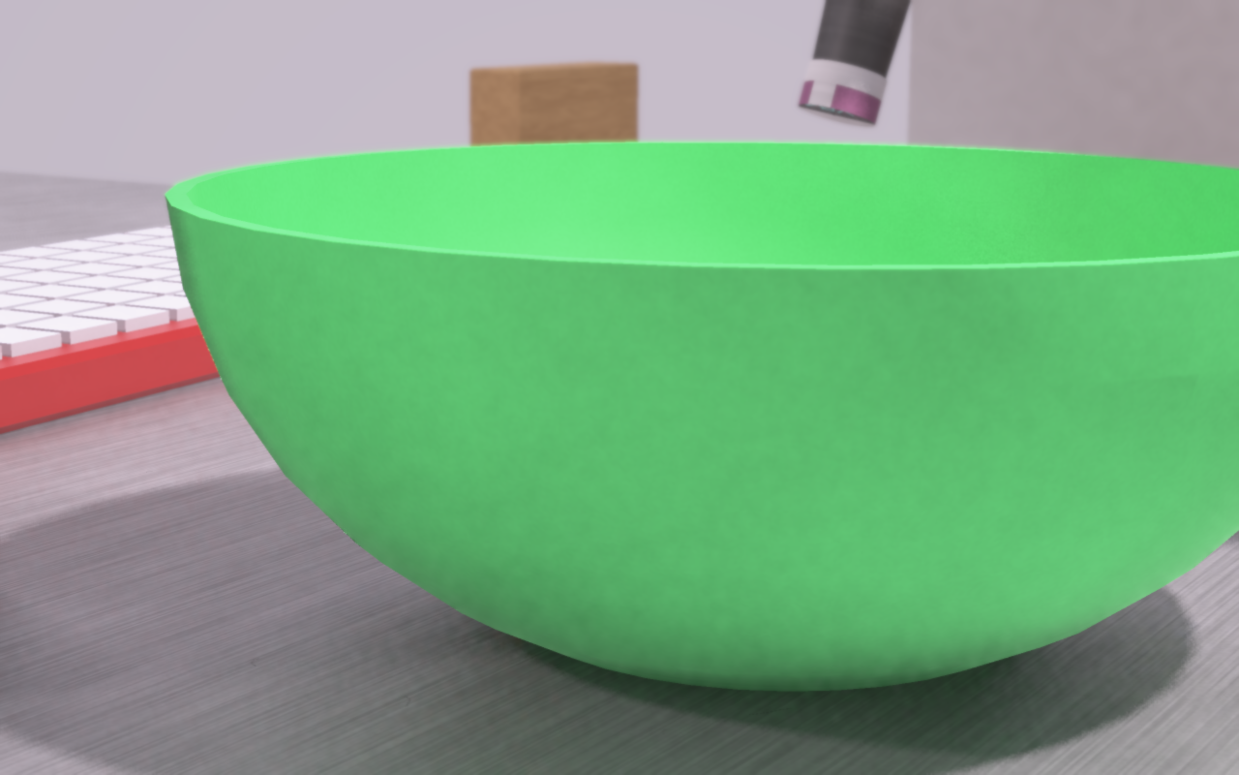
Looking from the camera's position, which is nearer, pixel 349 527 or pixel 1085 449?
pixel 1085 449

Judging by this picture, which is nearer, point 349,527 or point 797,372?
point 797,372

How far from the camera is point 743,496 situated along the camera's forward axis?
0.817ft

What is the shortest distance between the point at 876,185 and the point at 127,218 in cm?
51.4

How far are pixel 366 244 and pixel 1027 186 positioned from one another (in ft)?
0.58

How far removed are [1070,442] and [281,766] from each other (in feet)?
0.34

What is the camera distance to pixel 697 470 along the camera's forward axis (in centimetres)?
24.7

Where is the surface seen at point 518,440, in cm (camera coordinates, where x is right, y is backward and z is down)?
(-1.2, -25.3, 0.6)

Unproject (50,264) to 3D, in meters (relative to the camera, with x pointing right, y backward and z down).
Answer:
(-0.157, -0.595, -0.034)

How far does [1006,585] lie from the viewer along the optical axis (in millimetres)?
265

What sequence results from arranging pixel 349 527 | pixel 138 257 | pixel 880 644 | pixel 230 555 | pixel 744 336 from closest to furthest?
pixel 744 336 → pixel 880 644 → pixel 349 527 → pixel 230 555 → pixel 138 257

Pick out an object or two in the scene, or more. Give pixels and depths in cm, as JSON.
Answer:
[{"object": "bowl", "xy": [741, 392], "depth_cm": 24.1}]

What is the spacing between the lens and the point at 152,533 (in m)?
0.38

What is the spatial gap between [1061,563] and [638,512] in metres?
0.05

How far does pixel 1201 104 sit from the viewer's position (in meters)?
4.38

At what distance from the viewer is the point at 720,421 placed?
24.4 cm

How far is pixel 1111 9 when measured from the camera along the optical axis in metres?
4.62

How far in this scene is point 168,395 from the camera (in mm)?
502
